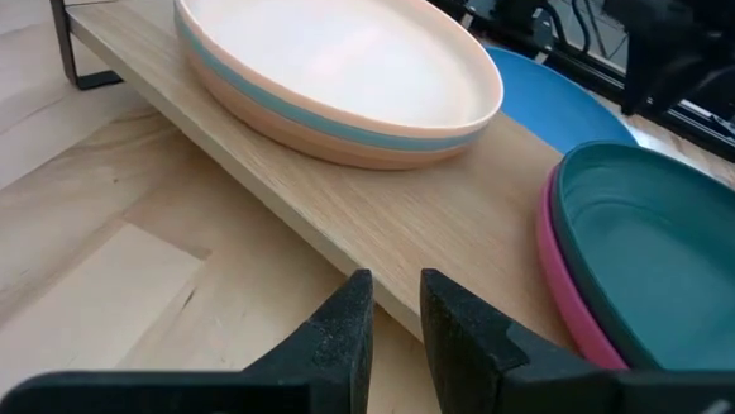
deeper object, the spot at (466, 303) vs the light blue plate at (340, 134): the light blue plate at (340, 134)
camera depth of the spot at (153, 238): 188 millimetres
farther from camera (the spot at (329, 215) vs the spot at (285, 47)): the spot at (285, 47)
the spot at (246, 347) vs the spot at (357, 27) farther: the spot at (357, 27)
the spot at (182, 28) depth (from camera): 187 millimetres
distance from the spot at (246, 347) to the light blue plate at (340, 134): 100 millimetres
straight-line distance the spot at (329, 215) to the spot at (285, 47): 109 millimetres
